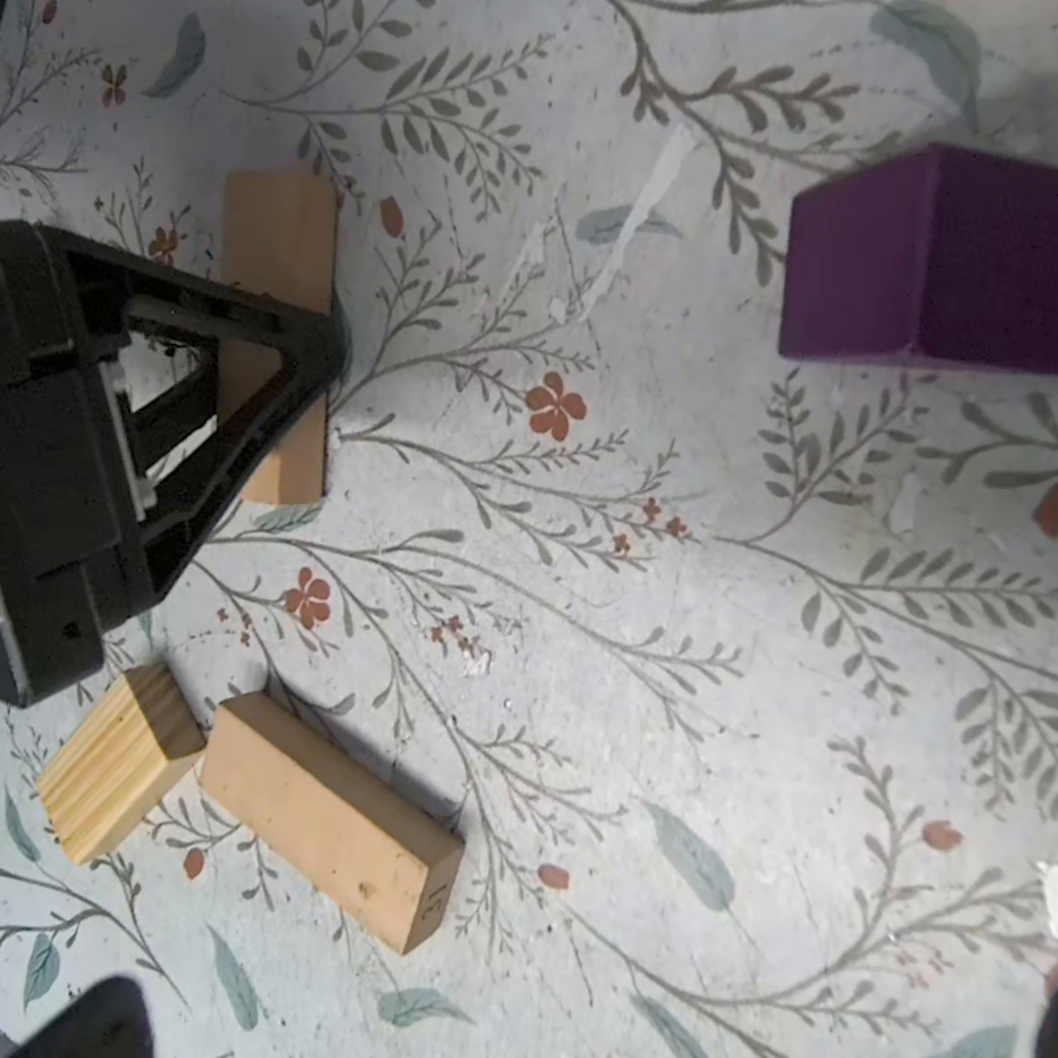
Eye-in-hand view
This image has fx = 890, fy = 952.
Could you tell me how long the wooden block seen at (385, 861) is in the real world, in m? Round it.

0.08 m

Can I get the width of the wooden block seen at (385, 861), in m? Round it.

0.03 m

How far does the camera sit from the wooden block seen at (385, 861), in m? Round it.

0.21 m

